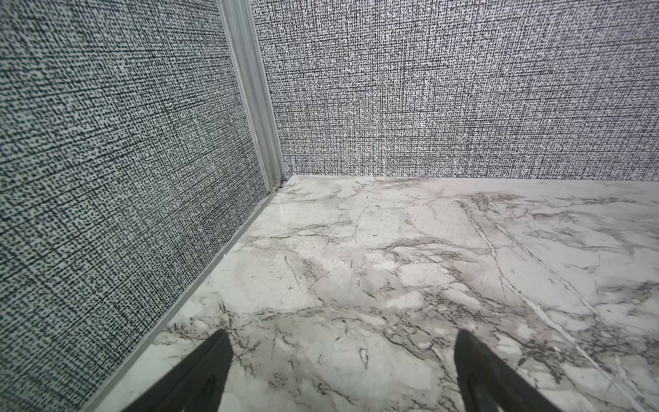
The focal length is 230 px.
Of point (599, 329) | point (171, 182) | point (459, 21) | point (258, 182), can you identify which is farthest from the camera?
point (258, 182)

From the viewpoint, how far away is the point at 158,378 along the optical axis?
19.9 centimetres

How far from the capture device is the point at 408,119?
0.455 metres

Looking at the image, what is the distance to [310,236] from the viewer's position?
338mm

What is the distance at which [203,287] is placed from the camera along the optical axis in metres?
0.276

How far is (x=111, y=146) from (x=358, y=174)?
402 millimetres

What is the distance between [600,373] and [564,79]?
412 mm

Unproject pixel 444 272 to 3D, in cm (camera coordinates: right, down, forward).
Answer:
(12.3, 6.6, 26.6)

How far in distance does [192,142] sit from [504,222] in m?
0.472

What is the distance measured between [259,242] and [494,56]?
0.469m

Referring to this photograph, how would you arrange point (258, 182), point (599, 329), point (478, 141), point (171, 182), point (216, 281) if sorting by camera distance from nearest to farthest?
point (599, 329), point (216, 281), point (171, 182), point (478, 141), point (258, 182)

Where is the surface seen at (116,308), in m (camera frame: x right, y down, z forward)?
(-0.248, 0.101, 0.257)

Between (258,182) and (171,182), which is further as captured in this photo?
(258,182)

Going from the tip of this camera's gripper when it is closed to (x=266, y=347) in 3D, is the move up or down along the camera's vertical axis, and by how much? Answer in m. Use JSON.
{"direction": "down", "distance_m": 0.068}

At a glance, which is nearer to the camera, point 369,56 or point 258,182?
point 369,56

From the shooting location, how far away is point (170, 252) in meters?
0.318

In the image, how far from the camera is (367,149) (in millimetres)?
500

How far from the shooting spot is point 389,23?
15.16 inches

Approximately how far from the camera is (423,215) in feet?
1.179

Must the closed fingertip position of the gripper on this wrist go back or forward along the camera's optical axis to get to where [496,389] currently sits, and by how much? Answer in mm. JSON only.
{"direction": "back", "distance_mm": 27}

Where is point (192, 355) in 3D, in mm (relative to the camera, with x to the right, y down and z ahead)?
(-48, 44, 75)

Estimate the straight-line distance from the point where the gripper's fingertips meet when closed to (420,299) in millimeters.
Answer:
174

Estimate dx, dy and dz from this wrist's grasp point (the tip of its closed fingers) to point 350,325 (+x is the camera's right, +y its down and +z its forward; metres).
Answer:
(0.013, 0.054, 0.129)

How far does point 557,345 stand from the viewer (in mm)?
194

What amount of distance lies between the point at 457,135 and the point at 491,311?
13.13 inches

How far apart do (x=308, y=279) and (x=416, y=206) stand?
0.691ft

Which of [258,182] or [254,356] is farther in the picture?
[258,182]
